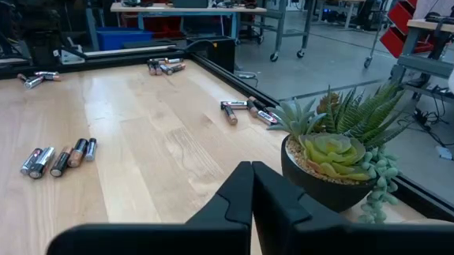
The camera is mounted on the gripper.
If the two vertical halves of the frame changed places, would the copper-and-black battery at <59, 168> be found to the left of the centre line?
Answer:
no
To hold on to the copper-and-black battery at <59, 168> with a single half-width crop, which side should I cut away, right or left?
Answer:
right
